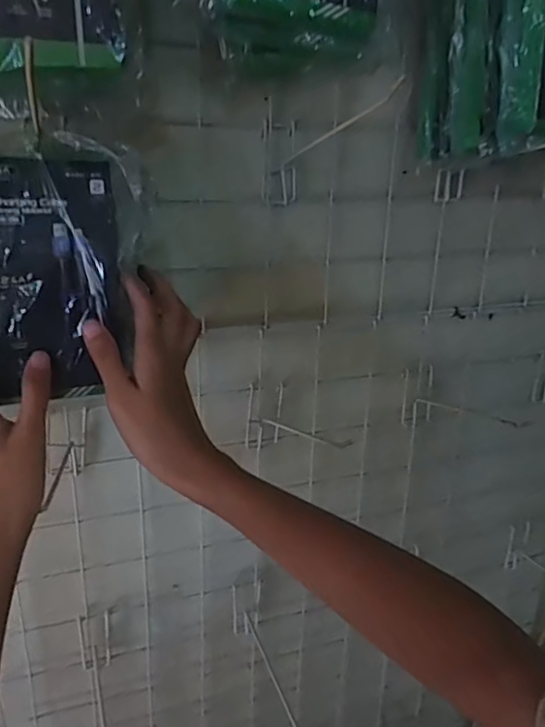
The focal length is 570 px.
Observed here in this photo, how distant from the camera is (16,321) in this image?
35.4 cm

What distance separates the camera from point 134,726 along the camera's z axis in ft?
2.155

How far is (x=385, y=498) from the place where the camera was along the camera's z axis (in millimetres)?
665

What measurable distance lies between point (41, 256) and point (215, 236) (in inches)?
6.59

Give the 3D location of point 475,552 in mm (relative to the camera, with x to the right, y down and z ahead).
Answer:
(266, 247, 766)

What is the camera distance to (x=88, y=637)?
1.951ft

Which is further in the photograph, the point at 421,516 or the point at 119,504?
the point at 421,516

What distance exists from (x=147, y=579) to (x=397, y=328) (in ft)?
1.233

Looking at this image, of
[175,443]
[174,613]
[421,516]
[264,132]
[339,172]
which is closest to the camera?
[175,443]

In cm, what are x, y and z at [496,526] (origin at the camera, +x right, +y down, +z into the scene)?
(29.1, 21.0, 75.8)

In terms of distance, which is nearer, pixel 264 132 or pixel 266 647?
pixel 264 132

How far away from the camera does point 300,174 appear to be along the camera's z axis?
0.485 meters

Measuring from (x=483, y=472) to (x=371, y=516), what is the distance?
0.149 m

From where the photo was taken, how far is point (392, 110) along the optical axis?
488 millimetres

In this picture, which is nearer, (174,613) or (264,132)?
(264,132)

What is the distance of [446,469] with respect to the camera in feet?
2.238

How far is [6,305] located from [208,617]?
444mm

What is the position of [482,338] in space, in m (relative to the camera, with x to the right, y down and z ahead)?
(0.230, -0.028, 0.631)

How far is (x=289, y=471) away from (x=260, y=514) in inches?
10.32

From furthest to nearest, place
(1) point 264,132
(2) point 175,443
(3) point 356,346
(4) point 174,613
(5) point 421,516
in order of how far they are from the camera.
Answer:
(5) point 421,516, (4) point 174,613, (3) point 356,346, (1) point 264,132, (2) point 175,443

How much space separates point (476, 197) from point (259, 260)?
22.9cm

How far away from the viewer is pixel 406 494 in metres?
0.684

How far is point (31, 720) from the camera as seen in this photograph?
0.612 metres
